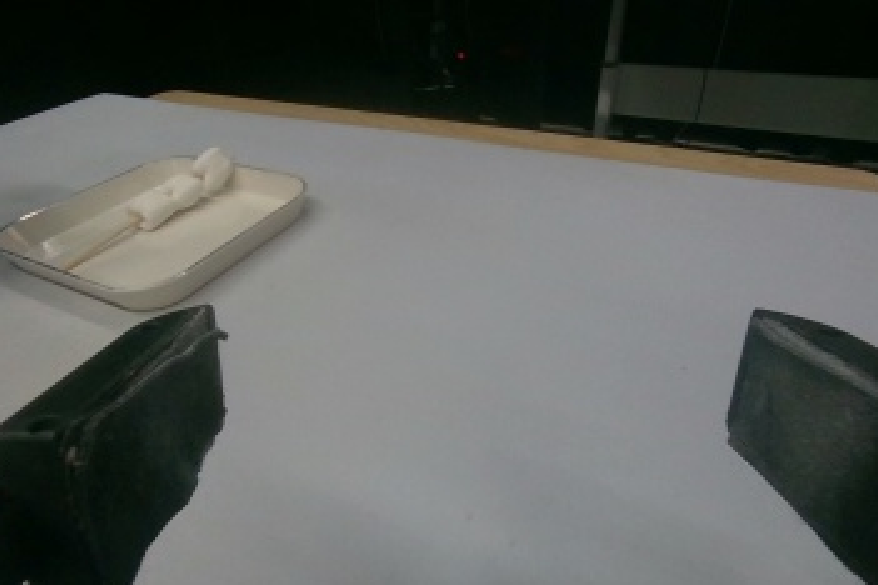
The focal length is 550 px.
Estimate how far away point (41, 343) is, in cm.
26.9
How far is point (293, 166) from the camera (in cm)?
44.0
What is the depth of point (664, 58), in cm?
156.0
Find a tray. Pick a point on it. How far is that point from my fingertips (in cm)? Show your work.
Where the fingertips would meet: pixel (462, 331), depth ≈ 11.2 cm
Tray: pixel (251, 231), depth ≈ 31.6 cm
Ahead = object depth − fingertip depth = 31.6 − 11.2 = 20.4 cm
Right of the fingertips ≈ -10.6 cm
Down from the fingertips ≈ -4.6 cm
Distance = √(ahead² + right² + down²) = √(20.4² + (-10.6)² + (-4.6)²) = 23.4 cm
